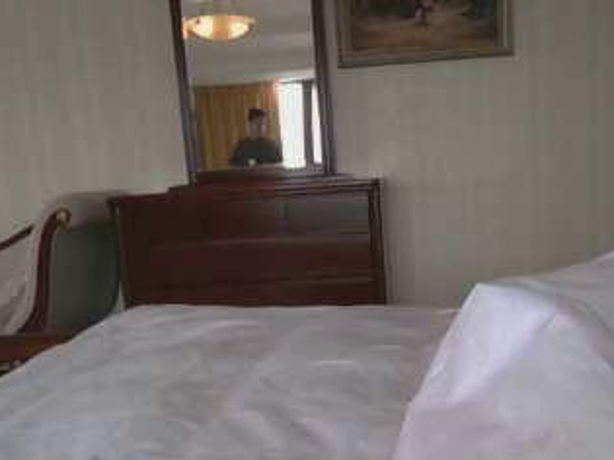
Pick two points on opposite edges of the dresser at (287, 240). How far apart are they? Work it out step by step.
Physical size ≈ 112.1 cm
Edge pixels: (119, 240), (381, 240)
Size in the image = 381 − 119 = 262 px
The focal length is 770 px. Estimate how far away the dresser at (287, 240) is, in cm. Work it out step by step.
Distance from the camera = focal length × physical size ÷ size in the image = 770 × 112.1 ÷ 262 = 329.5 cm
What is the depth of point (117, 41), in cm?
356.3
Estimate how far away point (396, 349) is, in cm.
131.8
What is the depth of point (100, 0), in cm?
352.6
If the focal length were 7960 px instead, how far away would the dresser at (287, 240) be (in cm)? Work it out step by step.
Distance from the camera = focal length × physical size ÷ size in the image = 7960 × 112.1 ÷ 262 = 3405.8 cm
